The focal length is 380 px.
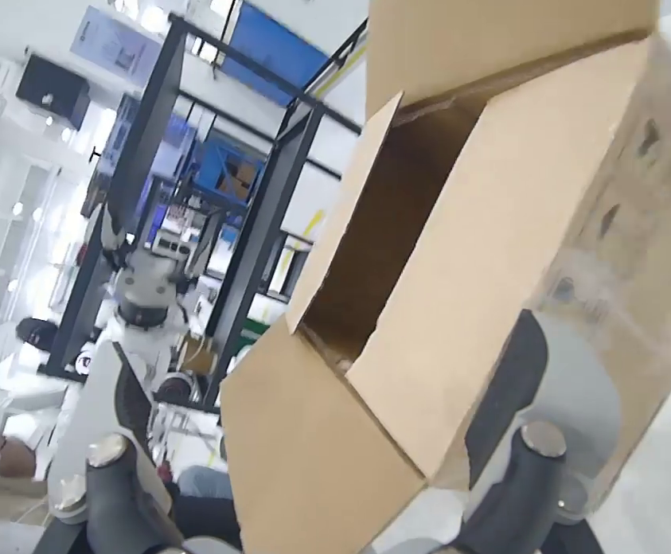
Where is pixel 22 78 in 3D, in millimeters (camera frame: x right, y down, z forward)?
(-2530, -1600, 3032)

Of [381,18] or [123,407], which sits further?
[381,18]

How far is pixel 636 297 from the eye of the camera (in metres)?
0.20

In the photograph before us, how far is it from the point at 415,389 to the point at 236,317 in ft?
2.40

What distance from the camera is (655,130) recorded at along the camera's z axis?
0.585 feet

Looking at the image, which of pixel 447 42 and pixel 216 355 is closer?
pixel 447 42

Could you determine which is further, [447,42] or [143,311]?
[143,311]

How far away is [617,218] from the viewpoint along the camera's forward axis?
0.598 feet

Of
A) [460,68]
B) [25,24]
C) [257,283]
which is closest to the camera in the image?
[460,68]

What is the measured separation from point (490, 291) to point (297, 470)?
0.17 m

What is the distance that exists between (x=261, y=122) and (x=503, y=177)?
4.22 m

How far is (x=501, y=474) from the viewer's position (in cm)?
6.9

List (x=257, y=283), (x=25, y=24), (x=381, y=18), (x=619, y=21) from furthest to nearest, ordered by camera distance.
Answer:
(x=25, y=24), (x=257, y=283), (x=381, y=18), (x=619, y=21)

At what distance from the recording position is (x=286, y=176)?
3.049ft

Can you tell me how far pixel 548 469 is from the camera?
0.220 feet

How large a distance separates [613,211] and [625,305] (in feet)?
0.18

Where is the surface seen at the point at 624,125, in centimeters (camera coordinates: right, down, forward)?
(12.9, -6.7, 17.1)

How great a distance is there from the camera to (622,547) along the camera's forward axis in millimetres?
230

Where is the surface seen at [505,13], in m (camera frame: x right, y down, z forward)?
(0.106, -0.163, 0.242)

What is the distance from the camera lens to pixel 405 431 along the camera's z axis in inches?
8.21

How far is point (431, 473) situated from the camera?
182mm

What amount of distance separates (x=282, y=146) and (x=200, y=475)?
3.839ft

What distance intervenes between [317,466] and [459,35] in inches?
12.55
